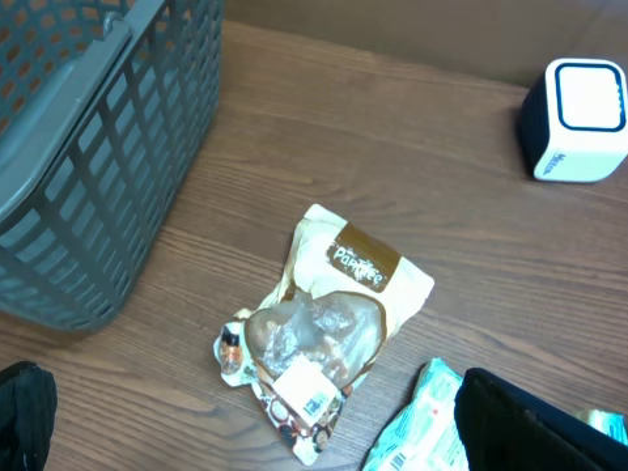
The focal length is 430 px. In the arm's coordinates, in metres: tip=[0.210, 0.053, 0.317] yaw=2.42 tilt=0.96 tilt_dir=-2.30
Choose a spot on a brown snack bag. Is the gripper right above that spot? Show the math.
Brown snack bag: pixel (297, 347)
Spot straight below the gripper: (246, 450)
Error right in the image ≈ 0.046 m
Error up in the image ≈ 0.083 m
Image right, in the arm's axes = (cos(yaw), sin(yaw)) = (cos(2.42), sin(2.42)) = (-0.751, 0.661)
Image up, in the arm's axes = (-sin(yaw), cos(yaw)) = (-0.661, -0.751)
Move = error right · image right + error up · image up = 0.046 · (-0.751, 0.661) + 0.083 · (-0.661, -0.751) = (-0.089, -0.032) m
New position = tip + move = (0.210, 0.053) + (-0.089, -0.032) = (0.121, 0.021) m
Length of the move = √((-0.089)² + (-0.032)²) = 0.095 m
Lined up (within 0.02 m)? 0.095 ≥ 0.02, so no
